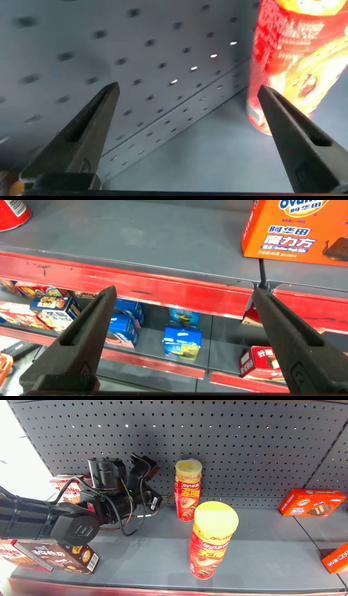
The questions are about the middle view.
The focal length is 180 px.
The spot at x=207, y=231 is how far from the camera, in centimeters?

around 24.4 cm

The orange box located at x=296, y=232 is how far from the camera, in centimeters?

around 17.7 cm

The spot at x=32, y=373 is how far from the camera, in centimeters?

around 6.3 cm

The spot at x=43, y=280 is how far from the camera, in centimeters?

around 24.5 cm

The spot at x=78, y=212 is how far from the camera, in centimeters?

around 28.2 cm

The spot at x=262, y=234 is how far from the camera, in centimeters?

around 18.5 cm

